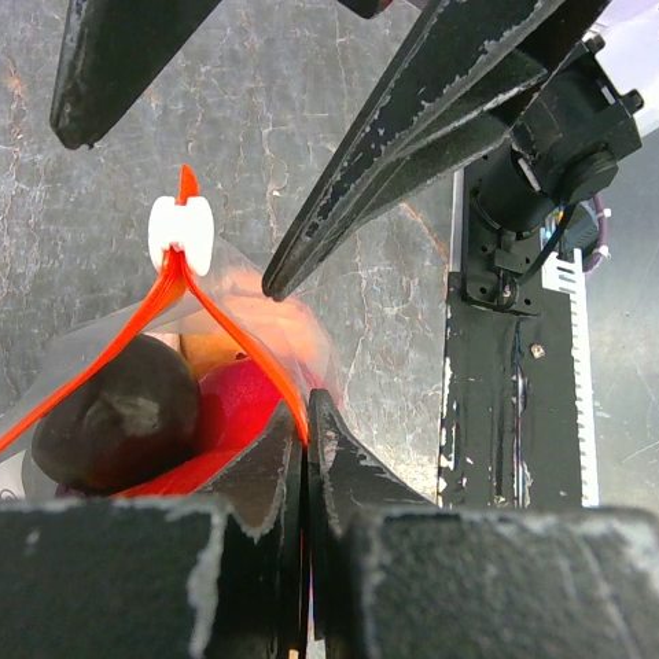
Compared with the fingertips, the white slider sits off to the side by 24 mm left.
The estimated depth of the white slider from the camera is 103 mm.
